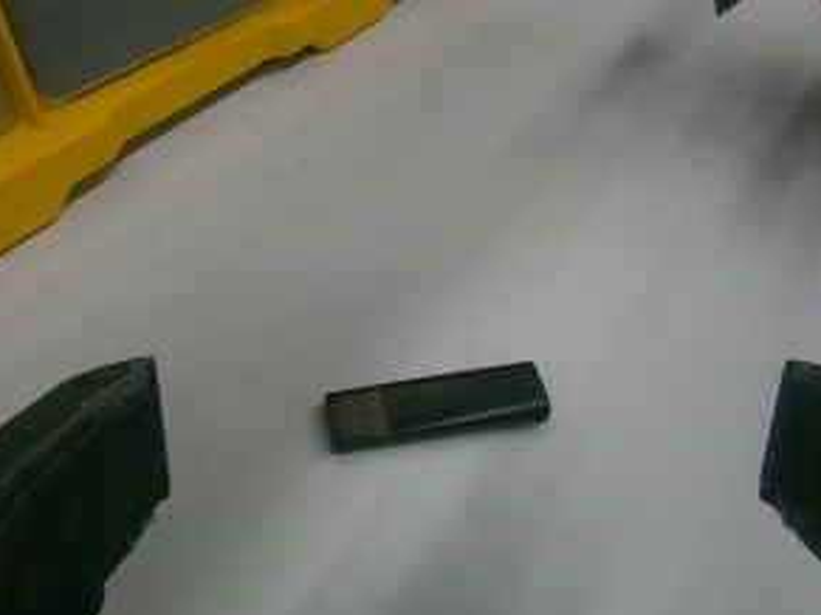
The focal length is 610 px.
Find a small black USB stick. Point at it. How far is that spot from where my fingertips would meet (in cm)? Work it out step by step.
Where the fingertips would meet: at (464, 373), depth ~ 11.2 cm
Small black USB stick: at (489, 399), depth ~ 16.9 cm
Forward = object depth - fingertip depth = 16.9 - 11.2 = 5.7 cm
Right of the fingertips ~ 1.2 cm
Down from the fingertips ~ 1.0 cm
Distance = sqrt(forward**2 + right**2 + down**2) = sqrt(5.7**2 + 1.2**2 + 1.0**2) = 5.9 cm
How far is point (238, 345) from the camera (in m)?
0.179
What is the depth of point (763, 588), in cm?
15.6
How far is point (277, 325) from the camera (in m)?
0.185
